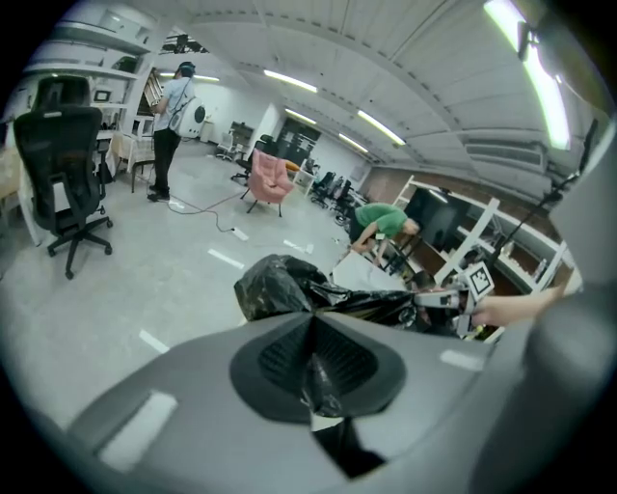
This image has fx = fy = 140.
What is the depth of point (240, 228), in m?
1.700
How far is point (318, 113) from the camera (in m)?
4.227
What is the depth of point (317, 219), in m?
3.432
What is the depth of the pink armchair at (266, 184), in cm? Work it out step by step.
True size ≈ 69.4 cm
Opposite edges: (248, 180), (291, 190)
Size in pixels = sqrt((291 - 248)^2 + (190 - 180)^2) = 44 px
Distance from the camera = focal length * true size / size in pixels = 140 * 69.4 / 44 = 220.8 cm
